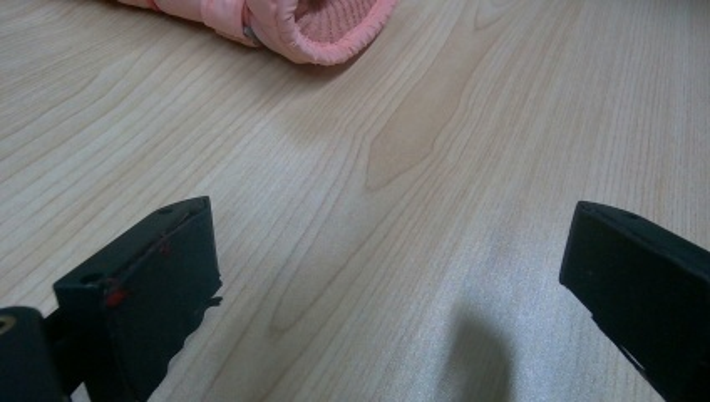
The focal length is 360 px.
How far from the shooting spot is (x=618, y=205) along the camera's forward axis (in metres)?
0.141

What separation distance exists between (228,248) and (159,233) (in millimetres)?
50

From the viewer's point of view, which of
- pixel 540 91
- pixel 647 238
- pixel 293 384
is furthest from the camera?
pixel 540 91

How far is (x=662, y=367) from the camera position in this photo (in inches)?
2.56

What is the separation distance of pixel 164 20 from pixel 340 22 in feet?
0.301

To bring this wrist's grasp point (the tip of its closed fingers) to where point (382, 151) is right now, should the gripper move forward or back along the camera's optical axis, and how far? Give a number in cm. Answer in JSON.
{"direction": "forward", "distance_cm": 3.3}

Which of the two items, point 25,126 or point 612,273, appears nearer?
point 612,273

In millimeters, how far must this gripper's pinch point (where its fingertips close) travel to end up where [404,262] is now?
16

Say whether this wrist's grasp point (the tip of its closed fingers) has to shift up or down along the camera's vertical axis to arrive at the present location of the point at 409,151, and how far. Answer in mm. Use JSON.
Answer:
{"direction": "up", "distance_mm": 28}

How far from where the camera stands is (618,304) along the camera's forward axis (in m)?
0.074

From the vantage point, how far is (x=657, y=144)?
0.529 ft

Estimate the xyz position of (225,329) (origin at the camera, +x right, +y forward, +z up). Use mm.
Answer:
(-37, 104, -37)

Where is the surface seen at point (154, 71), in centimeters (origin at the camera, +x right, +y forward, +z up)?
(-9.0, 16.3, 5.9)

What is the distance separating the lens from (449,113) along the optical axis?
0.162 meters

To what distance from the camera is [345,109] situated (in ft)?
0.519

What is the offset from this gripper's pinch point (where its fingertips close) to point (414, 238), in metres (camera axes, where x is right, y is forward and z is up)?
(0.011, 0.012, -0.005)

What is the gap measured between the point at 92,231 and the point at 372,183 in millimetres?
95

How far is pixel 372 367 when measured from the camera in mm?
101

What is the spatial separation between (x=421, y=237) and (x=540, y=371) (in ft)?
0.172

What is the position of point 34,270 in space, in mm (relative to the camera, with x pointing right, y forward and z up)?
(-97, 109, -21)

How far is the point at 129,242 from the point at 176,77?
12.0 cm

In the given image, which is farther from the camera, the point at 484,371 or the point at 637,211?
the point at 637,211

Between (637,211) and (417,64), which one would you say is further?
(417,64)

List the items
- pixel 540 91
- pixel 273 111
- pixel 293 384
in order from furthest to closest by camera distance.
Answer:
pixel 540 91
pixel 273 111
pixel 293 384

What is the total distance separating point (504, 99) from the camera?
171mm

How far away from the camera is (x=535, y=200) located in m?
0.139

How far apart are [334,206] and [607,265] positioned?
82 millimetres
